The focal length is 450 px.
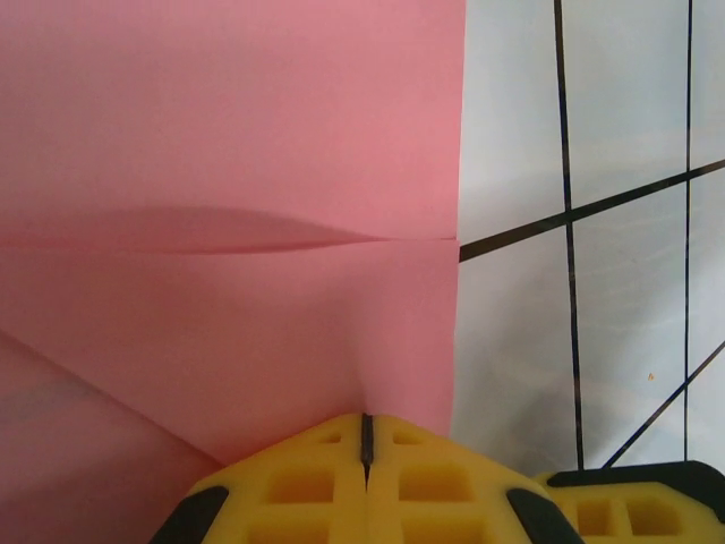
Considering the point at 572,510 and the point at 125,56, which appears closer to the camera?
the point at 125,56

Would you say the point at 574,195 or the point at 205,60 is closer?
the point at 205,60

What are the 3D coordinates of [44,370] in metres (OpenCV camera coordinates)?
(-0.044, 0.013, 0.061)

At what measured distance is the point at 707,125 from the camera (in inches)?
8.00

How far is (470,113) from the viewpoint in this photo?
0.11 metres

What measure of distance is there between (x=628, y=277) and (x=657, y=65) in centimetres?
8.1

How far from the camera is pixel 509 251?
122mm

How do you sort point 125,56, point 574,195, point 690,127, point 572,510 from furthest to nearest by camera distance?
1. point 690,127
2. point 574,195
3. point 572,510
4. point 125,56

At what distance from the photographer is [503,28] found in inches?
4.42

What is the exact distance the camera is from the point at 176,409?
2.86 inches

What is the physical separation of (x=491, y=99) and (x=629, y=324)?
0.371 ft

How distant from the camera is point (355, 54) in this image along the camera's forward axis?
87 millimetres

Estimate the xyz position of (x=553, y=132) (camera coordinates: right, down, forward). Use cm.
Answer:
(5.6, -4.1, 12.9)

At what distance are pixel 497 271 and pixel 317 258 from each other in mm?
56

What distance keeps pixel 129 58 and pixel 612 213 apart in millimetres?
153

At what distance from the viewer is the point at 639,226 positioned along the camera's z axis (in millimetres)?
170

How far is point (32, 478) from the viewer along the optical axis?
6.2cm

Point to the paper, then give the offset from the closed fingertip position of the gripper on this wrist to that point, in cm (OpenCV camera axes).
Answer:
[225, 136], offset (-2.4, -5.7, -2.0)
